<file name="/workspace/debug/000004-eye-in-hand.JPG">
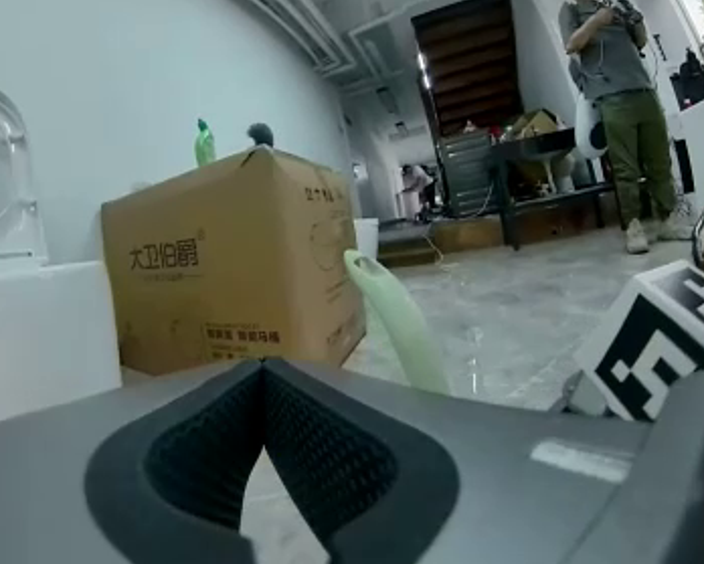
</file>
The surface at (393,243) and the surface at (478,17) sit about 311 centimetres from each other.
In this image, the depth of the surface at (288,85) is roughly 258 centimetres.
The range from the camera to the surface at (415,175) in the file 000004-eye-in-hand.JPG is 508 centimetres.
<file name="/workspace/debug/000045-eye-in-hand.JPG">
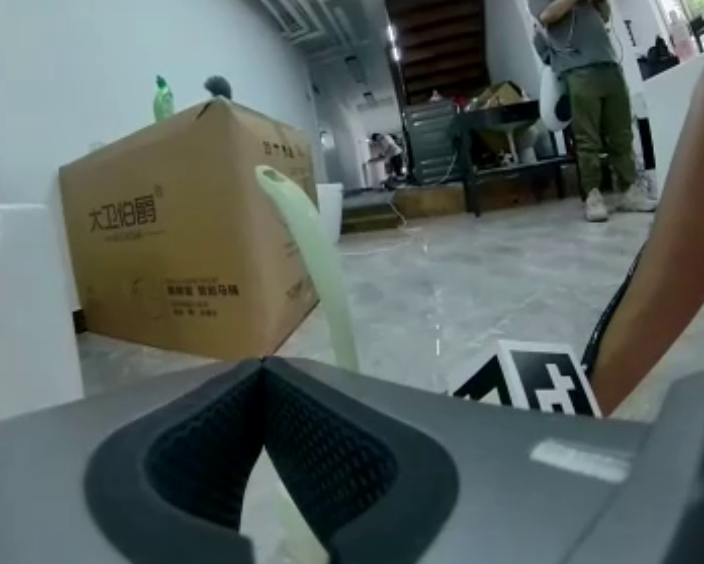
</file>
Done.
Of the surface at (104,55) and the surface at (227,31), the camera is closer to the surface at (104,55).
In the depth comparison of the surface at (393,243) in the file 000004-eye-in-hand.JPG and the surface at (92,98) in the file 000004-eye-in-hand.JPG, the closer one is the surface at (92,98) in the file 000004-eye-in-hand.JPG.
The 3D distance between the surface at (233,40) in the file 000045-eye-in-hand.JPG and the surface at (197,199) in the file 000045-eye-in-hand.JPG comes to 230 centimetres.
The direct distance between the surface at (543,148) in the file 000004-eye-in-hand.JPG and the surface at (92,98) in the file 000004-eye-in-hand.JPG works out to 308 centimetres.
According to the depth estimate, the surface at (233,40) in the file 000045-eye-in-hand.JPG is 192 centimetres from the camera.
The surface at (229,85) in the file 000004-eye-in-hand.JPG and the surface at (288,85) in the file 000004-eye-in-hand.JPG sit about 108 centimetres from each other.
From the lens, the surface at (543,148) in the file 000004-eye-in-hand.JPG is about 229 centimetres away.
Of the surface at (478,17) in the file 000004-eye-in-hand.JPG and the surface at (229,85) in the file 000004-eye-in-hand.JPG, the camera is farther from the surface at (478,17) in the file 000004-eye-in-hand.JPG.
